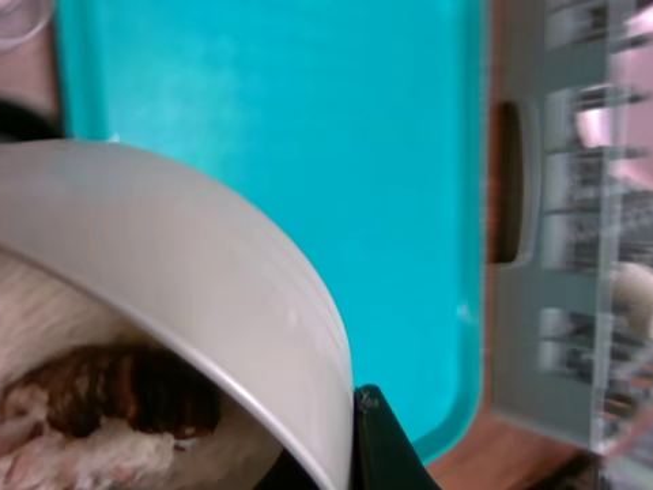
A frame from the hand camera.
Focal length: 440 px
- State how much farther from the camera point (638, 331) is than point (242, 51).
a: 85 millimeters
b: 323 millimeters
c: 44 millimeters
d: 166 millimeters
- d: 166 millimeters
- checking depth order, point (325, 139) or point (211, 244) nearer the camera?
a: point (325, 139)
b: point (211, 244)
- b: point (211, 244)
- Of point (607, 101) and point (294, 353), is the latter farther from the camera?
a: Yes
b: No
- b: No
- For this image, determine the depth of point (361, 256).
a: 318 millimeters
b: 632 millimeters
c: 81 millimeters
d: 160 millimeters
- a: 318 millimeters
- How far is it from point (638, 331) over to point (211, 244)?
a: 483 millimeters
b: 227 millimeters
- a: 483 millimeters
- How far is it from point (361, 256) over to point (242, 51)?
a: 42 millimeters
b: 80 millimeters
c: 154 millimeters
d: 22 millimeters
- c: 154 millimeters
